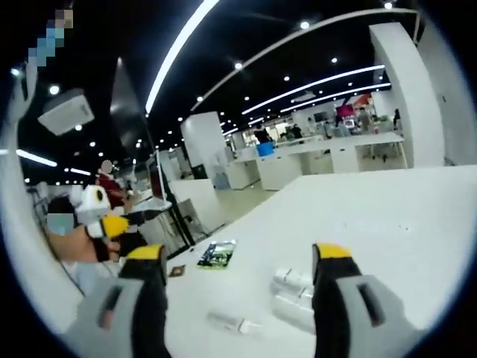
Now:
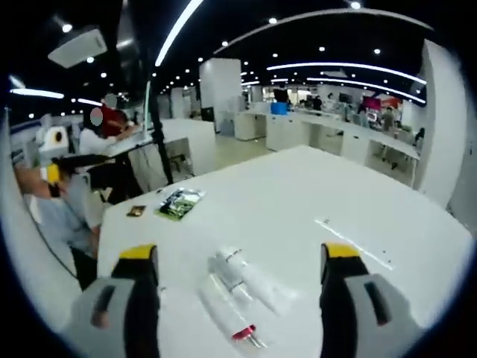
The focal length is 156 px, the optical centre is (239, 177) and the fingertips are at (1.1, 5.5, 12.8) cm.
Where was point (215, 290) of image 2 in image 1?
[286, 304]
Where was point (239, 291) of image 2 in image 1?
[304, 296]
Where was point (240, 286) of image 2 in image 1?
[304, 291]
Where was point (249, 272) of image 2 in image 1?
[305, 281]
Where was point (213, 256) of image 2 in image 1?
[271, 281]
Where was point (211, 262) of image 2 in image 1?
[272, 286]
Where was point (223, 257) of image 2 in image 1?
[281, 279]
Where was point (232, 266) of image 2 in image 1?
[292, 281]
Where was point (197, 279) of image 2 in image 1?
[266, 303]
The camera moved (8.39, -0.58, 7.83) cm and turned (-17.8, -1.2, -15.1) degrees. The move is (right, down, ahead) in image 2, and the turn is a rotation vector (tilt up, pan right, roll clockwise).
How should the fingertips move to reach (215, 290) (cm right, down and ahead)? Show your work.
In image 1: (286, 304)
Lens distortion: too large to triangulate
Depth by eye ≈ 22.8 cm
Right of the camera ≈ -4.5 cm
Down from the camera ≈ 20.7 cm
From the fingertips = (right, down, depth) − fingertips = (-4.5, 20.7, 22.8) − (1.1, 5.5, 12.8) = (-5.6, 15.2, 10.0) cm
Would closing now pinch that exact spot? no
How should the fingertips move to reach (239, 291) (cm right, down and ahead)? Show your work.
In image 1: (304, 296)
Lens distortion: too large to triangulate
Depth by eye ≈ 20.7 cm
Right of the camera ≈ 0.0 cm
Down from the camera ≈ 18.9 cm
From the fingertips = (right, down, depth) − fingertips = (0.0, 18.9, 20.7) − (1.1, 5.5, 12.8) = (-1.1, 13.4, 7.9) cm
Would closing now pinch that exact spot? no
